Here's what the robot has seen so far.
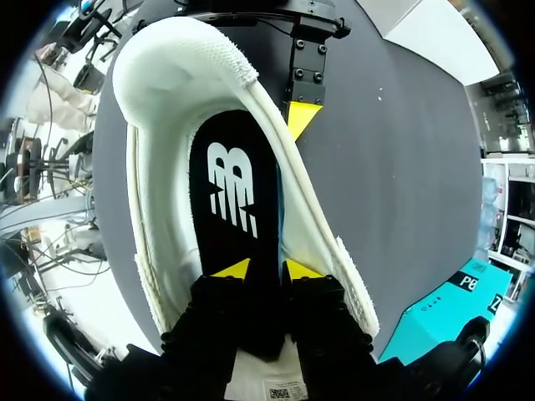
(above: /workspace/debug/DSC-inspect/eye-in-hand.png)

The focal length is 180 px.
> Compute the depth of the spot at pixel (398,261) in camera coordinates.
6.3 inches.
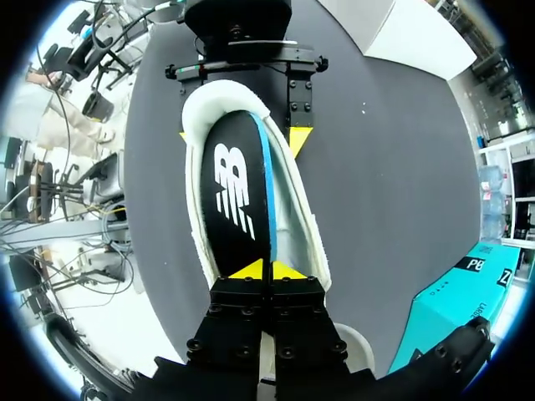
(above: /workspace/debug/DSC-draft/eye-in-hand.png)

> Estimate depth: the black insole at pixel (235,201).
4.3 inches.
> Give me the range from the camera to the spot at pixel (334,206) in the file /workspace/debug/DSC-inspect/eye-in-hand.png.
5.9 inches.
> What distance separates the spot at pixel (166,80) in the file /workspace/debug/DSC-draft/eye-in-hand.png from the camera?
7.9 inches.
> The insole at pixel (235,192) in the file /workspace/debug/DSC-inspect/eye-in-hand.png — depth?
4.6 inches.
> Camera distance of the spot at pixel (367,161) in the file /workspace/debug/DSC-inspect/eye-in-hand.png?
5.8 inches.
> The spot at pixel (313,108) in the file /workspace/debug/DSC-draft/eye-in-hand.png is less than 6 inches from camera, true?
Nope.
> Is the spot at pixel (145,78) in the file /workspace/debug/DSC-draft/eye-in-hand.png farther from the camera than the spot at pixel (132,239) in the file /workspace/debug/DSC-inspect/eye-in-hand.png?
Yep.
